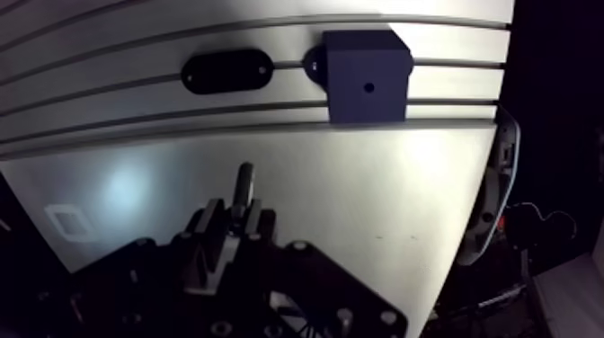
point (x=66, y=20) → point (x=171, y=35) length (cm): 15.0
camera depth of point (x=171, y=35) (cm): 34.5
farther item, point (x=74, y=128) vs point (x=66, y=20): point (x=74, y=128)
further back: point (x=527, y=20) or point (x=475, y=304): point (x=475, y=304)
